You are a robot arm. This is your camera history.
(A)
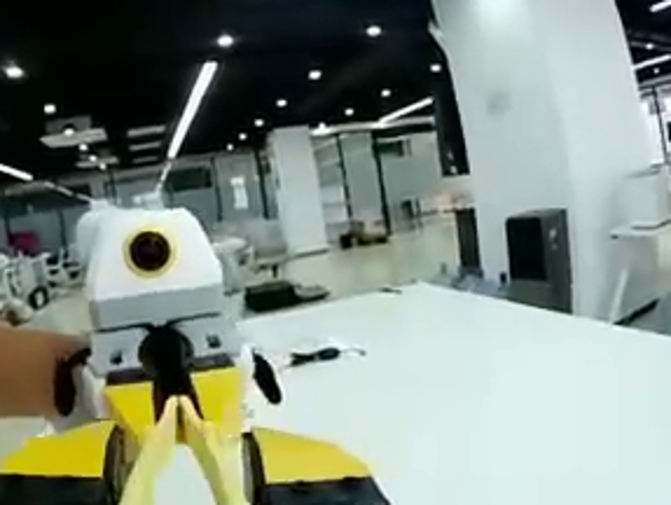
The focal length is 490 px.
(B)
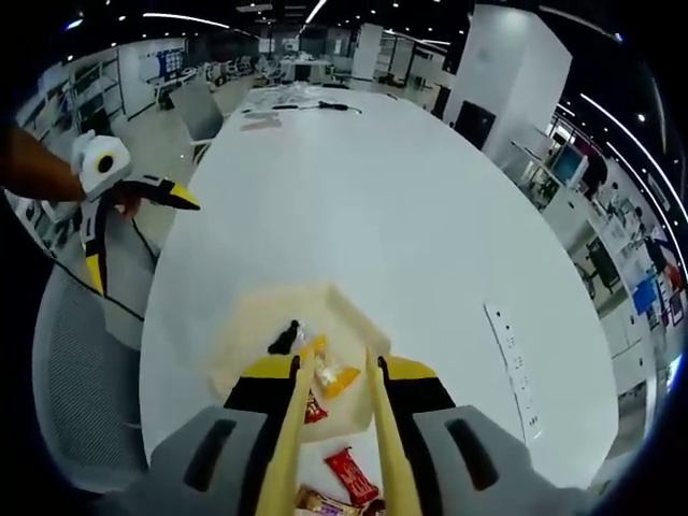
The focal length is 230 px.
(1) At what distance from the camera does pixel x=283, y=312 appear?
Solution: 0.29 meters.
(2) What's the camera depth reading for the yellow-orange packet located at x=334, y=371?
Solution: That's 0.24 meters.
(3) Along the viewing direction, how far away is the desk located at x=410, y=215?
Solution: 0.47 meters or so.
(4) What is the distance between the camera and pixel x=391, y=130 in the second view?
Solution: 0.80 meters or so.
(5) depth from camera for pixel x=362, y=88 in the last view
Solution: Pixel x=362, y=88 in the last view sits about 4.34 meters away.
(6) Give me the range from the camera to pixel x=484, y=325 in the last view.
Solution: 0.33 meters, roughly.
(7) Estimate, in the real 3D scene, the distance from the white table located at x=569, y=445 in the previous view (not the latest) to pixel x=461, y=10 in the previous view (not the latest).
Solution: Around 3.28 meters.
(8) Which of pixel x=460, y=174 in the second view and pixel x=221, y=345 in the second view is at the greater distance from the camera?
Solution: Probably pixel x=460, y=174 in the second view.
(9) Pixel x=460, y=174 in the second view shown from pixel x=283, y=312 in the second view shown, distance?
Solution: Just about 0.70 meters.
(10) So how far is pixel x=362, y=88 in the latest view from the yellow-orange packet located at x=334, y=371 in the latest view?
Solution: 5.92 meters or so.
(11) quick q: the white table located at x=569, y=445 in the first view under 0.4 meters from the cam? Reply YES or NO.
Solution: NO
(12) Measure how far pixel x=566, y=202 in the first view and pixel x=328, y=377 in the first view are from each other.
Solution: About 2.24 meters apart.
